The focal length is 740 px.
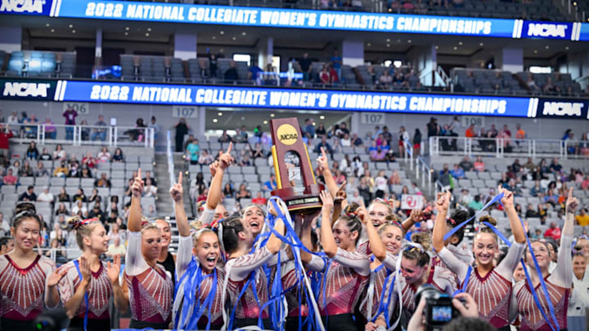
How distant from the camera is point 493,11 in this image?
28.1 m

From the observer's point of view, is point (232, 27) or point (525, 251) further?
point (232, 27)

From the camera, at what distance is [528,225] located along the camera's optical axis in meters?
18.1

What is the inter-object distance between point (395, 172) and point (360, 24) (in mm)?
8235

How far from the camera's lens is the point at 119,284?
6055 mm

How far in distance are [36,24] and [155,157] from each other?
7.93 metres

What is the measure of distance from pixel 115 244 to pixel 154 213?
11.5 feet

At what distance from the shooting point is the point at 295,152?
17.2 feet

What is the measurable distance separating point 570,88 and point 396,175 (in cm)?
1085

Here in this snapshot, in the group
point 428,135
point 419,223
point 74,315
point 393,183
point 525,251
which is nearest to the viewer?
point 74,315

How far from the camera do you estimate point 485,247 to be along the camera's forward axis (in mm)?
5594

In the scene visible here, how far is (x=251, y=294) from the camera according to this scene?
5566 millimetres

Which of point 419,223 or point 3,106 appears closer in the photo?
point 419,223

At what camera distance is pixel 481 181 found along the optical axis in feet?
67.8

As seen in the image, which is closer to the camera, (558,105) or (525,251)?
(525,251)

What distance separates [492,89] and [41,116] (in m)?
16.0

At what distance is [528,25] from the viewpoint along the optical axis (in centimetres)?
2702

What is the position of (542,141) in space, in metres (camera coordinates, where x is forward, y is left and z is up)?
(24.14, -8.07, 0.79)

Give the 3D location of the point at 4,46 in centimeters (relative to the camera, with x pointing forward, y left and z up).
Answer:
(2633, 1029, 423)

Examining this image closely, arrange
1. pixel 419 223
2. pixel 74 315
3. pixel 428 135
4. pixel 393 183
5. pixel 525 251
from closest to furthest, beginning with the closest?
1. pixel 74 315
2. pixel 525 251
3. pixel 419 223
4. pixel 393 183
5. pixel 428 135

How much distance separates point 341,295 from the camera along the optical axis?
18.8 feet

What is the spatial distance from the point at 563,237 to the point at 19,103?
23.0m

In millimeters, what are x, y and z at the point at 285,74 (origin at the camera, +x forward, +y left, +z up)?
(25641, 325, 3167)
